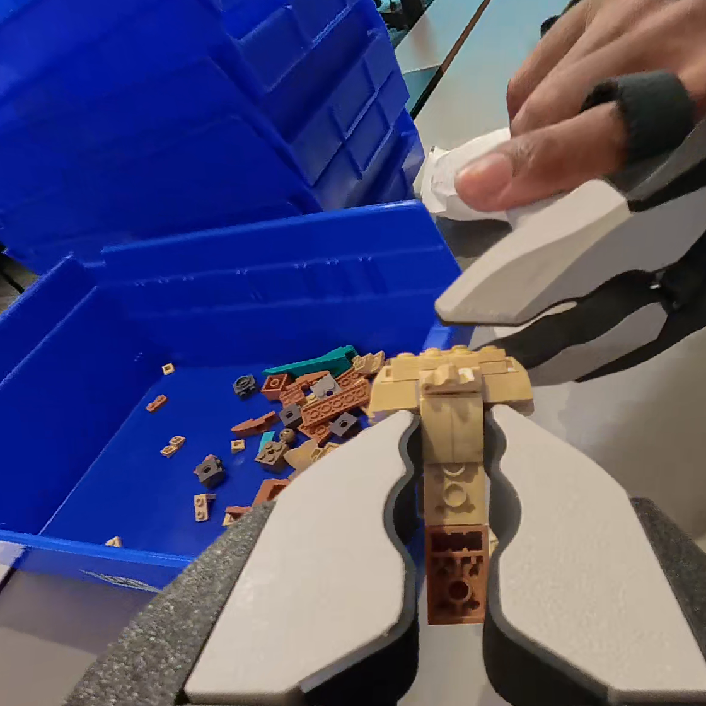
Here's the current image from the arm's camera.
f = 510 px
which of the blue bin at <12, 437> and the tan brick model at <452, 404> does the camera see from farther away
the blue bin

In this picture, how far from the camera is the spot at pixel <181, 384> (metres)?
0.45 metres

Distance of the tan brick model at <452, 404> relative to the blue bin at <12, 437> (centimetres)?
35 centimetres

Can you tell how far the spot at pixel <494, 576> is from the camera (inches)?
3 inches

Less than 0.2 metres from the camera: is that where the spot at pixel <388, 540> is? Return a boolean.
true

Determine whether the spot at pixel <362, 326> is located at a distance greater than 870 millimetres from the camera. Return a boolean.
false

